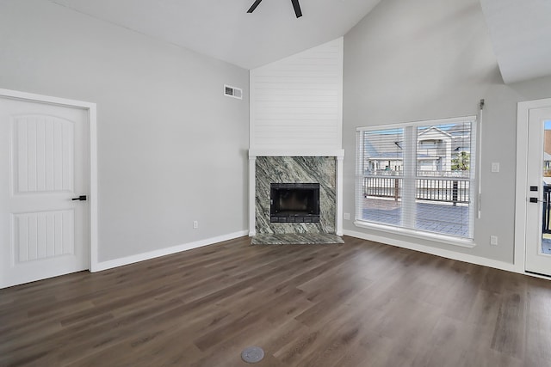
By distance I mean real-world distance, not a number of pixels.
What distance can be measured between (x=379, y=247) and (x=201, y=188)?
3.22 meters

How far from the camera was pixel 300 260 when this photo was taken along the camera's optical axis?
386 cm

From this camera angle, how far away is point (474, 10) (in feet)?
11.9

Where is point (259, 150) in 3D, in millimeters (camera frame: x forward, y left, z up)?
(5066, 308, 633)

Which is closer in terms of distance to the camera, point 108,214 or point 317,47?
point 108,214

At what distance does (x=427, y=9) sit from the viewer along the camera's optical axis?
13.4 ft

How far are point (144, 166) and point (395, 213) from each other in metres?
4.24

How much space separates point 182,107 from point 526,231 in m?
5.15

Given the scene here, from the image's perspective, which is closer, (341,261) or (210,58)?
(341,261)

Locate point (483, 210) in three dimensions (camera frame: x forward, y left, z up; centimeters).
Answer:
(370, -293, -38)

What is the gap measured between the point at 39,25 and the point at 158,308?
3401 mm

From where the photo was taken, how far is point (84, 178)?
136 inches

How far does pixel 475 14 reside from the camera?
361 cm

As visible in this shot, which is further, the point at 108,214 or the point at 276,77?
the point at 276,77

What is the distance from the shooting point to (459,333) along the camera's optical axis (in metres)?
2.15

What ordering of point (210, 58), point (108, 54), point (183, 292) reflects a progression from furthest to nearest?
1. point (210, 58)
2. point (108, 54)
3. point (183, 292)

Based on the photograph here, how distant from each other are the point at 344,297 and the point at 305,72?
415cm

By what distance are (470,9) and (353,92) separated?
1.96 meters

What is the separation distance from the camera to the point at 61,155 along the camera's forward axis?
129 inches

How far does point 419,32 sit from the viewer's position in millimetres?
4172

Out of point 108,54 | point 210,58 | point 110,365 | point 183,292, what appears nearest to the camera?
point 110,365

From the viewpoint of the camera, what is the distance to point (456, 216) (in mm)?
4020

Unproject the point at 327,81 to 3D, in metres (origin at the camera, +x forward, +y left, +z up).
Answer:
(5.16, -1.03, 2.02)
